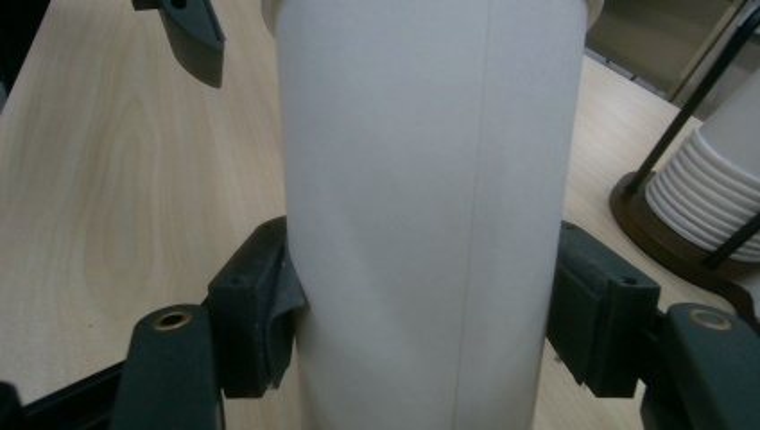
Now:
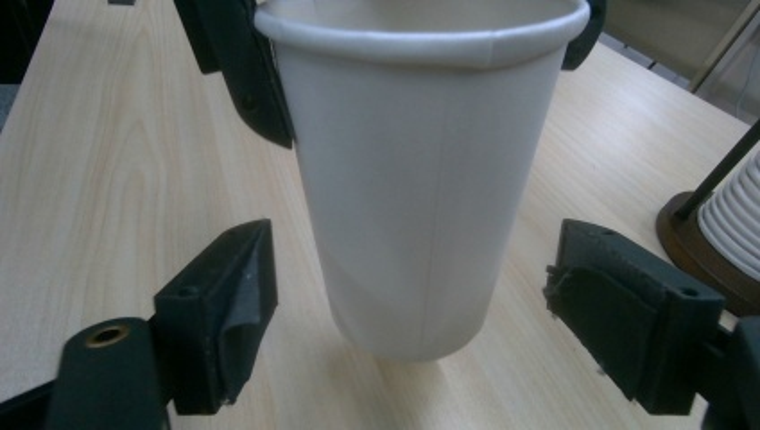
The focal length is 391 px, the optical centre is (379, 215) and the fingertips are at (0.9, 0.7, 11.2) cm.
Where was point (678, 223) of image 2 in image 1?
[627, 196]
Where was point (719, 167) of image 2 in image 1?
[659, 145]
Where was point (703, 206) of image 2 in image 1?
[649, 182]
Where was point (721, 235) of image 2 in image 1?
[663, 204]
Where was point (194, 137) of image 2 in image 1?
[188, 112]
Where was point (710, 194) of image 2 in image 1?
[654, 169]
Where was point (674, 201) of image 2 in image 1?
[625, 178]
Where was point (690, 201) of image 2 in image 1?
[638, 175]
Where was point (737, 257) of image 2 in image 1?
[675, 222]
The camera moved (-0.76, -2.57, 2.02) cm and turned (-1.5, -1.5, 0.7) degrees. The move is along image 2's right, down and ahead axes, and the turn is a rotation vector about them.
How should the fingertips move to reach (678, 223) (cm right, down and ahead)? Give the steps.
In image 1: (627, 196)
Lens distortion: small
With the camera's turn undone = (627, 196) rotated by (1.5, 1.5, -0.7) degrees = (642, 182)
Disparity in y = 182 − 223 = -41 px
Pixels from centre = 182 − 215 = -33 px
Depth = (focal length × move down − pixels from centre × move ahead) ÷ disparity = (391 × (-2.57) − (-33) × 2.02) ÷ (-41) = (-1004.87 − (-66.66)) ÷ (-41) = -938.21 ÷ (-41) = 22.9 cm
Right of the camera ≈ 17.7 cm
Down from the camera ≈ 0.5 cm
Offset = (right, down, depth) − fingertips = (17.7, 0.5, 22.9) − (0.9, 0.7, 11.2) = (16.8, -0.2, 11.7) cm
Between the fingers? no
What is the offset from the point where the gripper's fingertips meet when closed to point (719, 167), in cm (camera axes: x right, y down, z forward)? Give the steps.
In image 1: (659, 145)
Lens distortion: small
With the camera's turn undone = (659, 145) rotated by (1.5, 1.5, -0.7) degrees = (675, 129)
Disparity in x = 675 − 719 = -44 px
Pixels from centre = 675 − 379 = 296 px
Depth = (focal length × move right − pixels from centre × move ahead) ÷ disparity = (391 × (-0.76) − 296 × 2.02) ÷ (-44) = (-297.16 − 597.92) ÷ (-44) = -895.08 ÷ (-44) = 20.3 cm
Right of the camera ≈ 17.9 cm
Down from the camera ≈ -2.5 cm
Offset = (right, down, depth) − fingertips = (17.9, -2.5, 20.3) − (0.9, 0.7, 11.2) = (17.0, -3.2, 9.1) cm
Between the fingers? no
